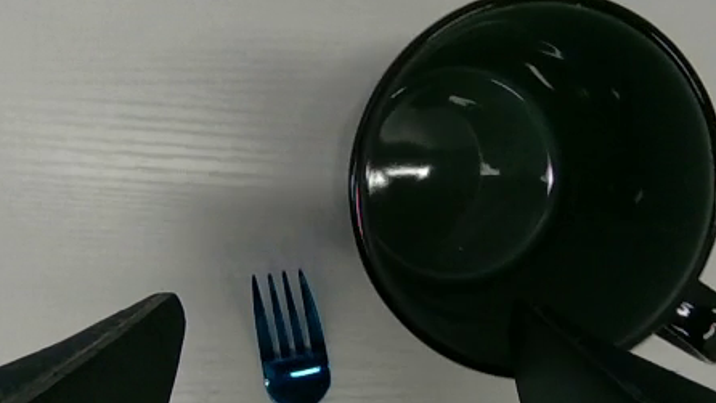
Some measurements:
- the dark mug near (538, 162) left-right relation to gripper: right
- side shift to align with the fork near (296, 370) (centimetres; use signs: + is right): -2.1
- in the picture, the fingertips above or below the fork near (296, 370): above
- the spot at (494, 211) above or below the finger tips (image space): above
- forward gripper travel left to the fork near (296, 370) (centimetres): 2.4
